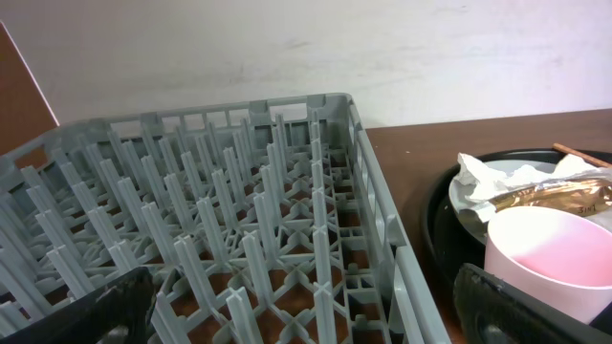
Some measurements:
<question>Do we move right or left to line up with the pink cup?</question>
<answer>right</answer>
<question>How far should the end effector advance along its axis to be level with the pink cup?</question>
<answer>about 11.3cm</answer>
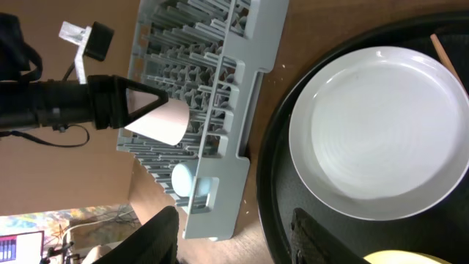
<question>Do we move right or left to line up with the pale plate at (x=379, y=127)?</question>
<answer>right</answer>
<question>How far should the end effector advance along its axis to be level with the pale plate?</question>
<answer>about 17.1cm</answer>
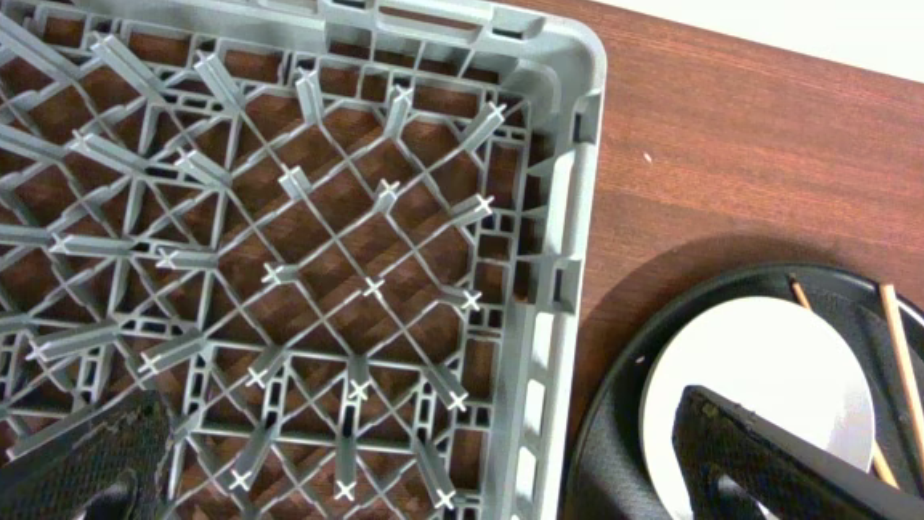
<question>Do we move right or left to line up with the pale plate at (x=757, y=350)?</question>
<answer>right</answer>
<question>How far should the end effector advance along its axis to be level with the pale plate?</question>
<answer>about 24.3cm</answer>
